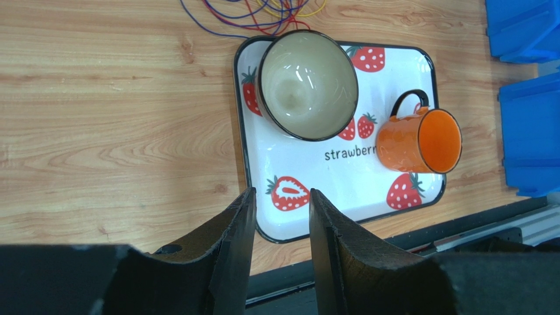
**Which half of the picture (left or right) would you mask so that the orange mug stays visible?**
left

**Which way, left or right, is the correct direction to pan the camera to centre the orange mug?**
right

